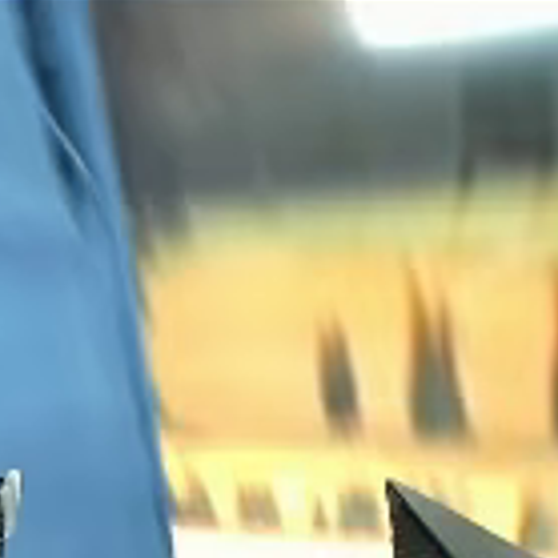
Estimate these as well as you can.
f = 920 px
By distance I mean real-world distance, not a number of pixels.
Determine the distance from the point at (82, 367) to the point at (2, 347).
Around 2.7 centimetres.
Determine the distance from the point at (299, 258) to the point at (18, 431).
Around 10.8 centimetres.
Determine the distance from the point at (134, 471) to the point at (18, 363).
Around 5.4 centimetres.
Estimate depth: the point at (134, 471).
Looks like 30.5 centimetres.
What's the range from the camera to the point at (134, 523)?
30.6 centimetres or so.
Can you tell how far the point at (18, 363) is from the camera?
It's about 29.3 centimetres away.
